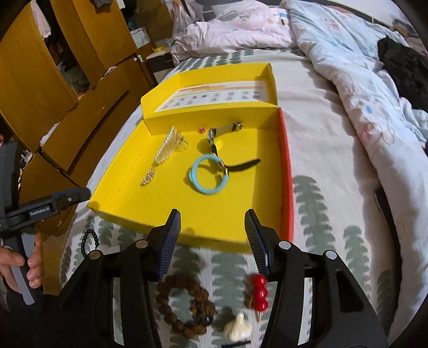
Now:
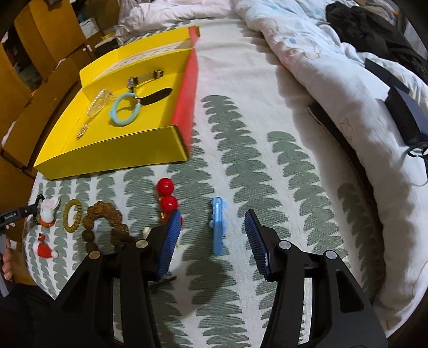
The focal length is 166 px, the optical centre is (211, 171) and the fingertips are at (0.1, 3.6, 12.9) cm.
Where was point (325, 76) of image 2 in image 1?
[398, 172]
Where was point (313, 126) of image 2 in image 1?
[375, 216]
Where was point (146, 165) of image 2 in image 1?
[238, 252]
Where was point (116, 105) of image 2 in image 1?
[196, 167]
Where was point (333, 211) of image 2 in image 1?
[370, 295]
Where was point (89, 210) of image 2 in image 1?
[167, 280]
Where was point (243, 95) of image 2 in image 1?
[325, 177]
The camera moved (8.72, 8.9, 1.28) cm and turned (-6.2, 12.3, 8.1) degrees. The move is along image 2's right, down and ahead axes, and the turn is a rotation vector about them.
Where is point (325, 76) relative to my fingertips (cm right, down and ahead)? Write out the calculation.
Match in image 1: (398, 172)
Lens distortion: too large to triangulate
Depth ~ 17.5 cm
Right of the camera ~ 17.3 cm
Down from the camera ~ -14.4 cm
From the fingertips = (right, down, depth) - fingertips = (17.3, -14.4, 17.5) - (0.1, 3.6, 12.9) = (17.2, -18.0, 4.6) cm
Between the fingers? no
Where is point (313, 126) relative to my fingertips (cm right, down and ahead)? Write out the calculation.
Match in image 1: (375, 216)
Lens distortion: too large to triangulate
Depth ~ 22.1 cm
Right of the camera ~ 16.2 cm
Down from the camera ~ -7.2 cm
From the fingertips = (right, down, depth) - fingertips = (16.2, -7.2, 22.1) - (0.1, 3.6, 12.9) = (16.1, -10.8, 9.2) cm
Between the fingers? no
